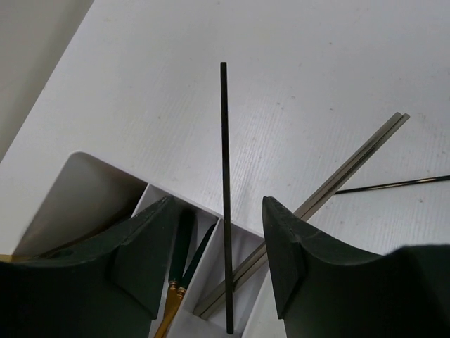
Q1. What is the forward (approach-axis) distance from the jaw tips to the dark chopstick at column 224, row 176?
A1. 9.9 cm

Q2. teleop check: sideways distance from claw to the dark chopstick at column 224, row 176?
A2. 0.4 cm to the right

